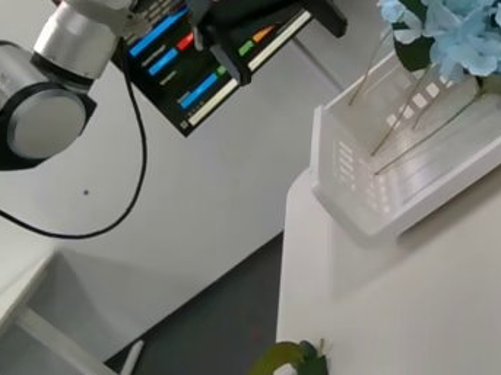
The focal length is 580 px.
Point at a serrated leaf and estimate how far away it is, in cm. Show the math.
Location: (270, 361)
Endpoints: (248, 372), (300, 348)
Span in pixels = sqrt((300 - 248)**2 + (372 - 348)**2) = 57 px
True span ~ 6.0 cm
Distance from the camera = focal length * true span / span in pixels = 580 * 6.0 / 57 = 61.1 cm
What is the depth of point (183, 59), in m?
2.002
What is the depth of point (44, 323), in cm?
280.7
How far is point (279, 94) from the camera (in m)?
2.595
